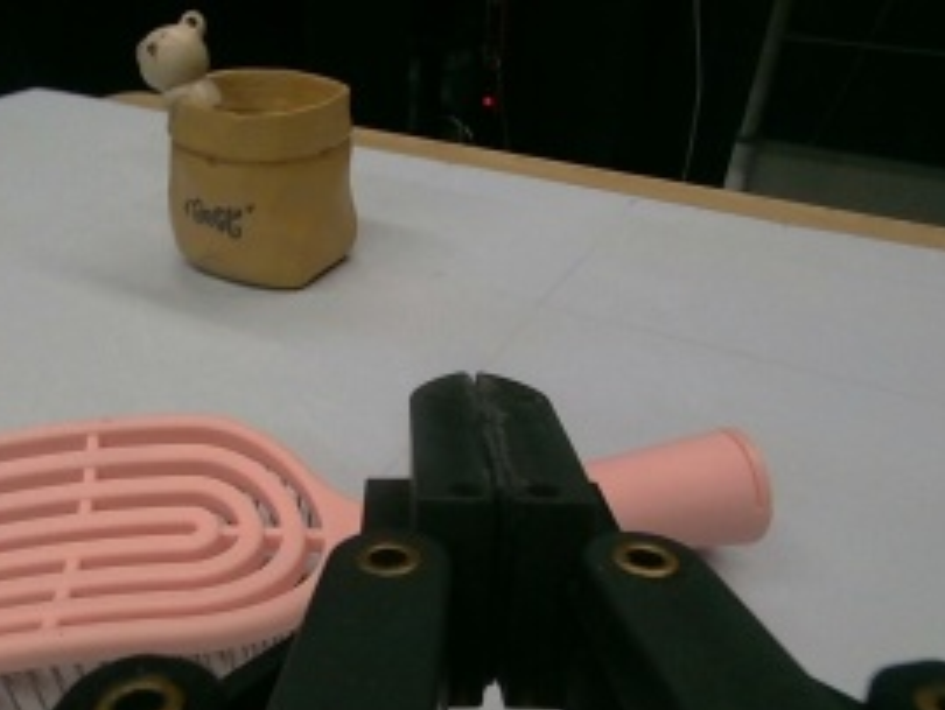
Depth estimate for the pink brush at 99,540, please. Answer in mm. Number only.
170
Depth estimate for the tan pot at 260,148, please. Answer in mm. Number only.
299
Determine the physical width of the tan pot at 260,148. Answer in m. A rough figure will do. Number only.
0.07
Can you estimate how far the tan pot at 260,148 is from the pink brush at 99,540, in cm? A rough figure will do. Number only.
19
